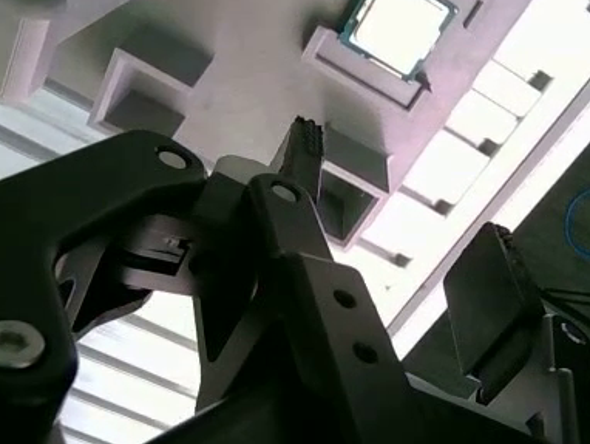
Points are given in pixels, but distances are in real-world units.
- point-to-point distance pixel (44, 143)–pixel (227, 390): 26.2 cm
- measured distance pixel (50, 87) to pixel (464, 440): 28.1 cm
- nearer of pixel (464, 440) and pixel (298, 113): pixel (464, 440)
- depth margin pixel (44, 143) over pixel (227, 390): 22.6 cm
